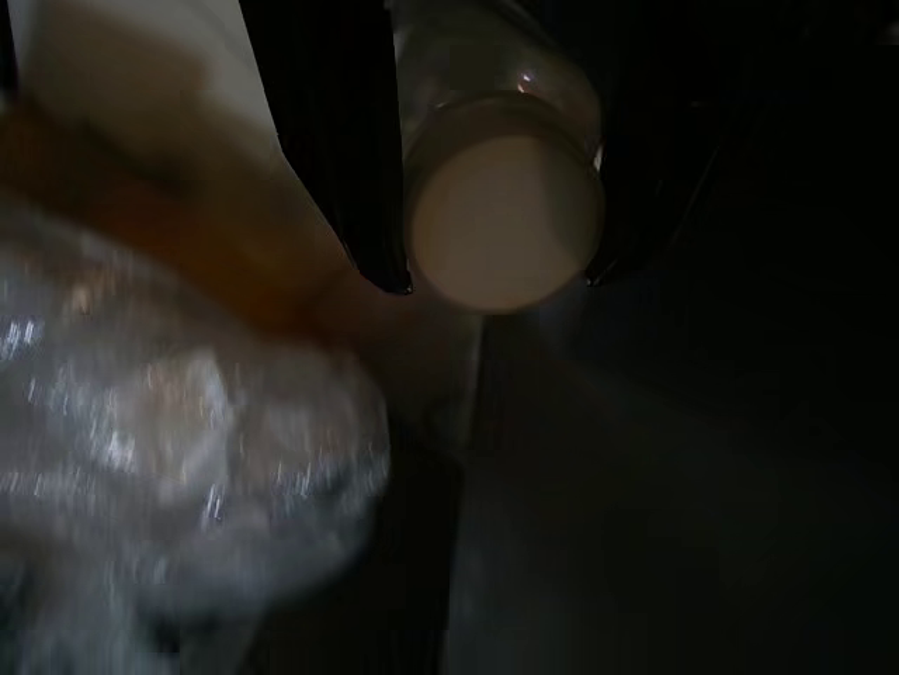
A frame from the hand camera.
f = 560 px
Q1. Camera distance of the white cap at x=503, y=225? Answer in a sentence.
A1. The range from the camera to the white cap at x=503, y=225 is 8.9 cm.

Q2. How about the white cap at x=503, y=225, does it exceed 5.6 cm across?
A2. no

